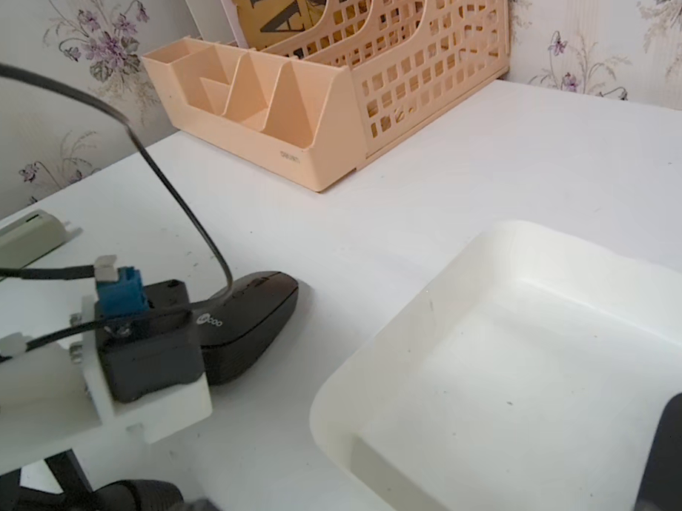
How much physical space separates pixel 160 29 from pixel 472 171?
1.602 ft

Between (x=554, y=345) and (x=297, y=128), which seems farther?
(x=297, y=128)

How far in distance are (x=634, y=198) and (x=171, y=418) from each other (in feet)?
1.179

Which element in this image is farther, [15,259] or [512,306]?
[15,259]

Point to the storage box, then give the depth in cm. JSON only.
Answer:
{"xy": [456, 281], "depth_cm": 31.3}

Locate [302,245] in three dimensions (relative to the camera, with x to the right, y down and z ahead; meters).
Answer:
(-0.029, -0.008, 0.431)

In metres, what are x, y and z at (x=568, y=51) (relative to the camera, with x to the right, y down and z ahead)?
(0.275, -0.229, 0.564)

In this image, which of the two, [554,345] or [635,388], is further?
[554,345]

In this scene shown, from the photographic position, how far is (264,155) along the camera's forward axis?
1.767ft

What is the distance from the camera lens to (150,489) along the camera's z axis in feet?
0.890

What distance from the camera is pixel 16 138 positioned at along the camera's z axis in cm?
65.2

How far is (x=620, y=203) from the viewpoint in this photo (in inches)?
14.60

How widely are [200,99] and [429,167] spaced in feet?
1.052

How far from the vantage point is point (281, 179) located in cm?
53.2

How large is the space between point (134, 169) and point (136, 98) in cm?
13.3

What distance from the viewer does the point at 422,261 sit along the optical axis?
37.7 centimetres

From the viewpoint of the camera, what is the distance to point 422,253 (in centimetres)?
38.3

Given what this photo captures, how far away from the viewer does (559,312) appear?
0.999ft
